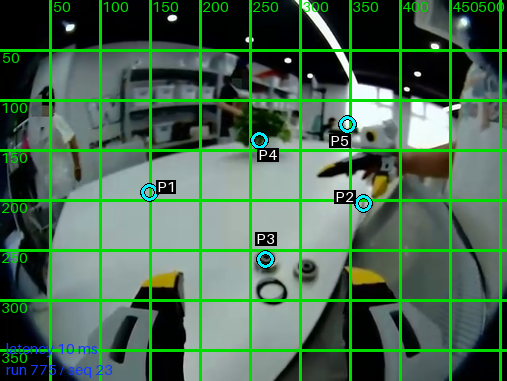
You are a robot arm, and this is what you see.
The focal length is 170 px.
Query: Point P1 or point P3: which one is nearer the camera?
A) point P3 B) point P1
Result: A
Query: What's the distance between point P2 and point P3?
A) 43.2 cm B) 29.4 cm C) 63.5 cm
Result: A
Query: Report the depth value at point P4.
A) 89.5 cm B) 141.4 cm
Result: A
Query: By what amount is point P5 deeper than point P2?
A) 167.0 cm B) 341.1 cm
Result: B
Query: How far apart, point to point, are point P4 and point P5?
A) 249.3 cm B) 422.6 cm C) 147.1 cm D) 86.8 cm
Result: B
